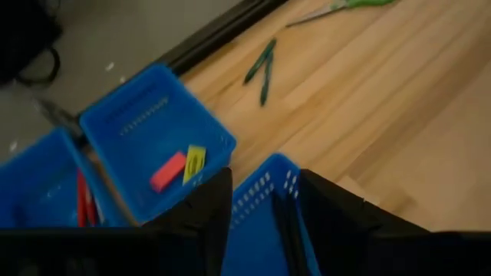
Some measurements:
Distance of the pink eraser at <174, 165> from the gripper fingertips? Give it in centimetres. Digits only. 19.8
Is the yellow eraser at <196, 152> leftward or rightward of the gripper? left
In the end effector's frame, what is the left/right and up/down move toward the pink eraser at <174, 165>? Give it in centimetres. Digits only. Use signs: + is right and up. (-9.4, -6.9)
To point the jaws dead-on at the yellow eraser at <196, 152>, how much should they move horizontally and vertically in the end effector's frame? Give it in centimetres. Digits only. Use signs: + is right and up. (-6.9, -5.5)
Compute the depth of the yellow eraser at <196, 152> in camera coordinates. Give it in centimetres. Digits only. 28.6
